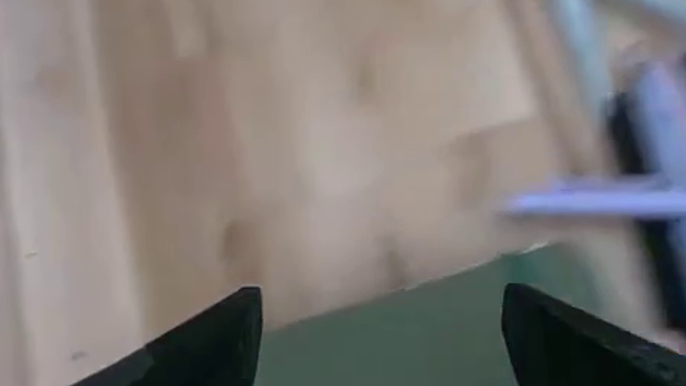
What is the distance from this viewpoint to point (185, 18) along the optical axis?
0.705 feet

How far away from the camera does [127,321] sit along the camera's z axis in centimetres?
19.0

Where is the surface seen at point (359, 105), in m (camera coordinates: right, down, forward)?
(0.006, -0.035, 0.197)

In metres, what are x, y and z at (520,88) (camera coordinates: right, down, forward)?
(0.069, -0.040, 0.191)

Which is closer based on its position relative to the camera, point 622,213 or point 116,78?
point 622,213

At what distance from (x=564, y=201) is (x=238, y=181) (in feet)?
0.403

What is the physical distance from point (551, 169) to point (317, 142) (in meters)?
0.090

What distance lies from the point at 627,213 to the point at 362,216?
9.2 cm

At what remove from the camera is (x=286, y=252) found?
18.8cm

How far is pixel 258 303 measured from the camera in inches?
3.93

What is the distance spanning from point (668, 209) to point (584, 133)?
0.133ft

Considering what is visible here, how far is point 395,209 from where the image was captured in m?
0.187

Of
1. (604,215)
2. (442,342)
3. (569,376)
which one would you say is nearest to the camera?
(569,376)

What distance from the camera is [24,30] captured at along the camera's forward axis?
0.224 m

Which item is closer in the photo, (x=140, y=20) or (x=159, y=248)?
(x=159, y=248)

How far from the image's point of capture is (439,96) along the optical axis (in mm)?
194

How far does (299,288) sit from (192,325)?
10.5cm

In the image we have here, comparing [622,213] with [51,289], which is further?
[51,289]

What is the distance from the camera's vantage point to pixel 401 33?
0.661 feet

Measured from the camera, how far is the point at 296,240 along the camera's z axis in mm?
189

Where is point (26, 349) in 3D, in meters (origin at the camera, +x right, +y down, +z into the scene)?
(-0.131, 0.065, 0.192)

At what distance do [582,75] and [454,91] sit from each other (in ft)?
0.158

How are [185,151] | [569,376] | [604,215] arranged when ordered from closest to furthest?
[569,376] → [604,215] → [185,151]
